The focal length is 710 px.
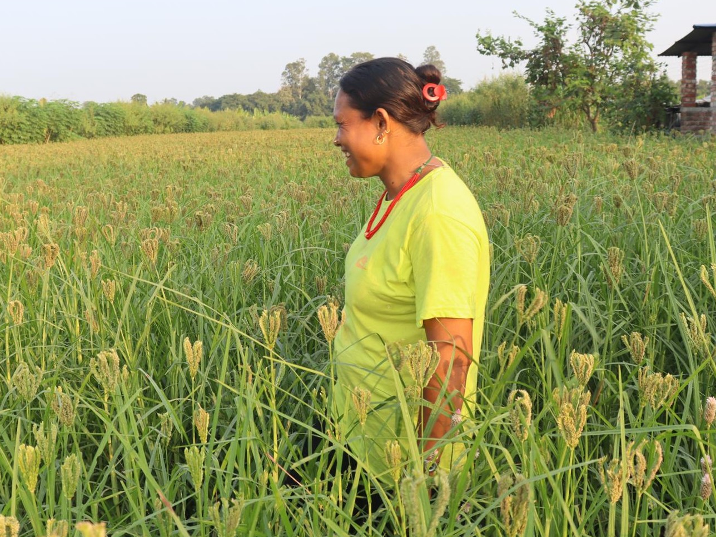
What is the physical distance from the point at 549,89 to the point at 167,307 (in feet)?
71.6

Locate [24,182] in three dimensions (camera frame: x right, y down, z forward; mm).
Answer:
(-3993, -1035, 8243)

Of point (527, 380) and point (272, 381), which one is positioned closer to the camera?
point (272, 381)

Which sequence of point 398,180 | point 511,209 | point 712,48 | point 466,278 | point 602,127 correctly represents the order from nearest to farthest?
1. point 466,278
2. point 398,180
3. point 511,209
4. point 712,48
5. point 602,127

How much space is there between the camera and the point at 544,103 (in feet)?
76.9

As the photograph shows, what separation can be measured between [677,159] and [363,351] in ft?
16.2

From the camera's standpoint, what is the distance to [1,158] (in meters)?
12.4

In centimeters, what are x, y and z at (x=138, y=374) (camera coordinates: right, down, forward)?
(-65, 31, 205)

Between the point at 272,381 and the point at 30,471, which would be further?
the point at 272,381

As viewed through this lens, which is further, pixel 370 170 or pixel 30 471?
pixel 370 170

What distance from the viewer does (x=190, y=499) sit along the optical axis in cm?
190

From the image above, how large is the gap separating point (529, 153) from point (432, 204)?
5.82 m

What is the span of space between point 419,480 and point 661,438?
2.56 feet

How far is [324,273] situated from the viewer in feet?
10.3

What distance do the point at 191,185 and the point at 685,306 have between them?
4.47 metres

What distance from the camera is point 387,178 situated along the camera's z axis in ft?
7.24

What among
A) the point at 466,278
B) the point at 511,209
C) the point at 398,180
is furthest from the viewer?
the point at 511,209

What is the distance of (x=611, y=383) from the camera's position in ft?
6.87

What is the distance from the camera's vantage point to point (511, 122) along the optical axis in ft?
91.0

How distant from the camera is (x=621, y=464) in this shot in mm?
932

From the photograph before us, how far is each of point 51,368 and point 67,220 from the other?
2668 mm

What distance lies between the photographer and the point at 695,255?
2.83 m

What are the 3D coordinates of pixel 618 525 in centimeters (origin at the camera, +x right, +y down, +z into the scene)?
(59, 58, 162)
